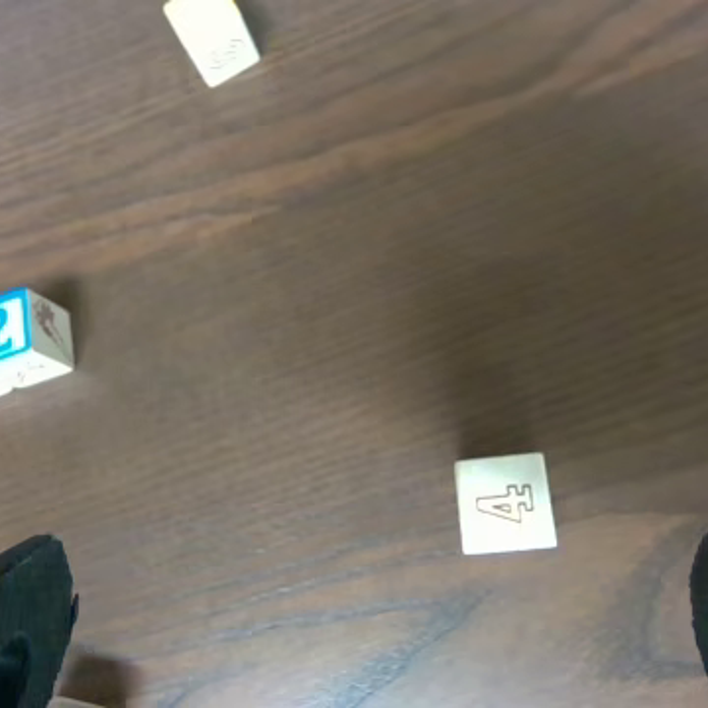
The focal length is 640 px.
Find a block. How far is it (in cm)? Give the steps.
Pixel: (502, 482)
Endpoints: (500, 456), (510, 552)
Span in pixels = sqrt((510 - 500)**2 + (552 - 456)**2) = 97 px
True span ~ 3.0 cm
Distance from the camera = focal length * true span / span in pixels = 640 * 3.0 / 97 = 19.8 cm
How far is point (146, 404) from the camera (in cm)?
27.3
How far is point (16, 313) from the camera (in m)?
0.262
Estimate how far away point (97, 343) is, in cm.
28.6
